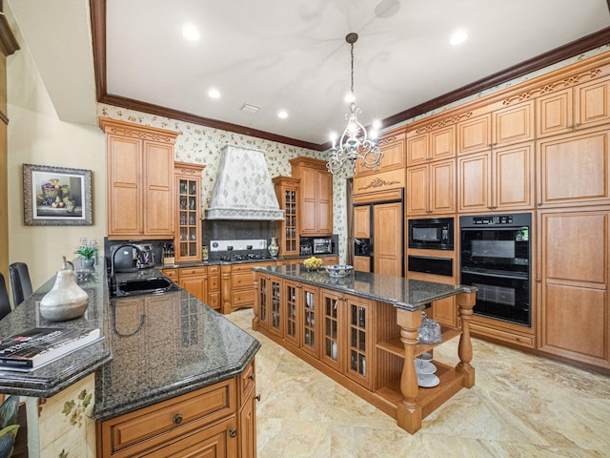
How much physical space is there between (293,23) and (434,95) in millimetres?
2448

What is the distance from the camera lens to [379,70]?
3311mm

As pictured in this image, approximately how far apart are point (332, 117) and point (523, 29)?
2622 millimetres

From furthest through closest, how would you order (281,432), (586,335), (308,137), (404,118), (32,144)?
(308,137) > (404,118) > (32,144) > (586,335) > (281,432)

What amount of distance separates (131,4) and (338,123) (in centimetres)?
334

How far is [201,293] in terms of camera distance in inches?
169

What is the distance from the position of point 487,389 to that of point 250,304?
11.5ft

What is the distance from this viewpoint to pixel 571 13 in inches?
96.7

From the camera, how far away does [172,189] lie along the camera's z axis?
421cm

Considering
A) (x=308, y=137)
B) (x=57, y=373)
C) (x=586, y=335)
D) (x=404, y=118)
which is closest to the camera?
(x=57, y=373)

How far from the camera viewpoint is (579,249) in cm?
272

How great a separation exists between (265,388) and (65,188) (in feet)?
11.9

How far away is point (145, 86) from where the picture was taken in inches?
143

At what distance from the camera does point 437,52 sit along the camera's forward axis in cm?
297

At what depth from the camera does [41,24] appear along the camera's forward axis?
1.85 metres

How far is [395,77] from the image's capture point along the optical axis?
3482 millimetres

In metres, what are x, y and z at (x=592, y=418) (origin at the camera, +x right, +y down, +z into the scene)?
(2.10, 1.38, 2.03)

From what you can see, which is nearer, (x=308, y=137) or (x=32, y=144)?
(x=32, y=144)

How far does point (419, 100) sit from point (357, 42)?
178cm

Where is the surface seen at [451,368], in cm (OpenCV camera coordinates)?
(133, 127, 252)

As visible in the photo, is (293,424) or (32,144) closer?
(293,424)

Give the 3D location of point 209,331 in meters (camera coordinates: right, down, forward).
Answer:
(-0.48, 0.51, 1.38)

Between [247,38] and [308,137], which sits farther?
[308,137]
